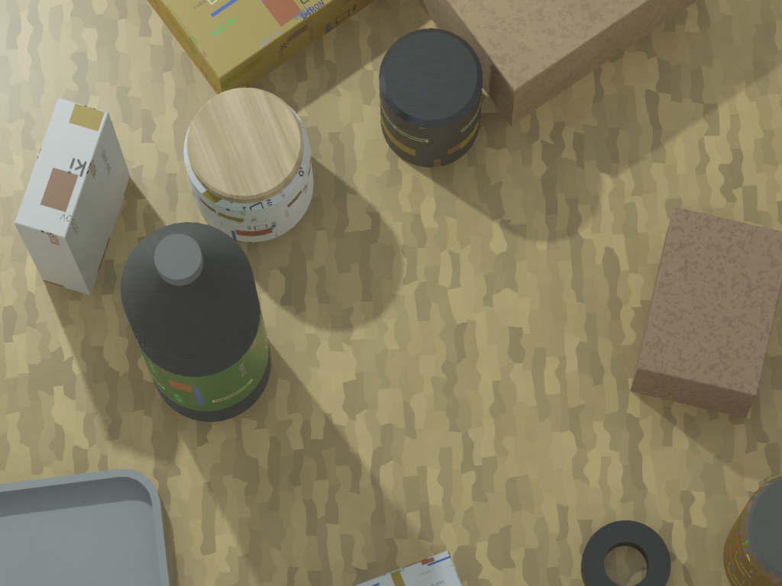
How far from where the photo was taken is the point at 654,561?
7.024 ft

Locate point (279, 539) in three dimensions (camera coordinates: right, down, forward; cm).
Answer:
(-8.0, 17.8, 216.7)

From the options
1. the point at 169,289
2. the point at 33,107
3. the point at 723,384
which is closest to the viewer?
the point at 169,289

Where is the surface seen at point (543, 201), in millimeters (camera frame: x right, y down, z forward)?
(113, -68, 2225)

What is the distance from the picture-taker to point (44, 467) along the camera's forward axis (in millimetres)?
2181

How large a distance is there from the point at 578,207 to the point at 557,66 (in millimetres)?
116

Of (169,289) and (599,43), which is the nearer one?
(169,289)

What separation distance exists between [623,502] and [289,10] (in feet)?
1.42

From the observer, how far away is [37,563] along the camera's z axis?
7.090 ft

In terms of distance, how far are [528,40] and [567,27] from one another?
0.03m

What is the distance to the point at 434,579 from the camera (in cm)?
208.4

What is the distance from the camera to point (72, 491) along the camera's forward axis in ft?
7.13

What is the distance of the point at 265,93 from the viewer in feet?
6.99

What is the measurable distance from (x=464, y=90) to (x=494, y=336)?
0.626 ft

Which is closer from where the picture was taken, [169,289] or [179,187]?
[169,289]

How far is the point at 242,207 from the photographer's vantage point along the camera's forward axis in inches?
83.79

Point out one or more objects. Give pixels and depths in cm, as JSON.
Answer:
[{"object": "box", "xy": [73, 196], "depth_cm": 205.9}, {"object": "jar", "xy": [249, 164], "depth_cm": 211.7}]

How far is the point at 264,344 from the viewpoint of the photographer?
83.09 inches
